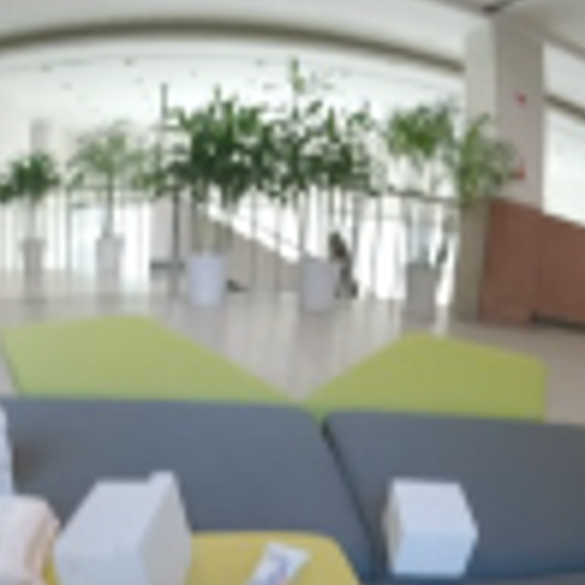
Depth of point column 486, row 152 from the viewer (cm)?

around 421 centimetres

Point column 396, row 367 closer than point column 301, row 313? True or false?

true

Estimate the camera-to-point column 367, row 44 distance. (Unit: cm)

around 599 centimetres

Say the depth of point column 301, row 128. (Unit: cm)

around 404 centimetres

